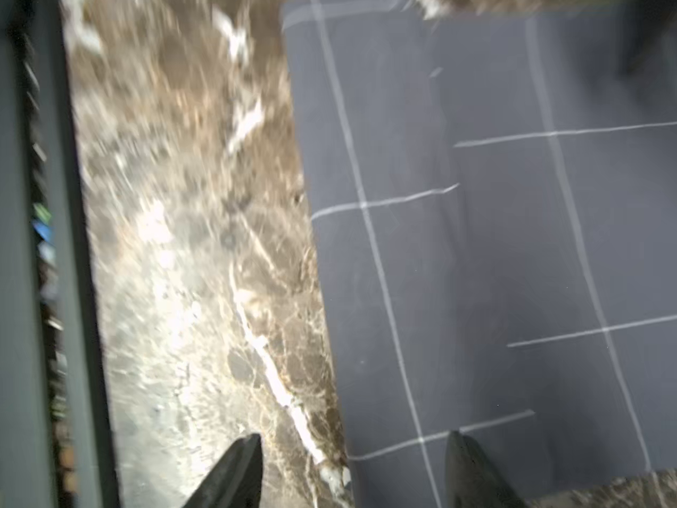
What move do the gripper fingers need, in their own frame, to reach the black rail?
5.6 in to the left, 0.6 in up and 2.9 in forward
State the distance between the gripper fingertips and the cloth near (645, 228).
7.2 in
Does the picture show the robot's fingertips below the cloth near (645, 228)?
yes
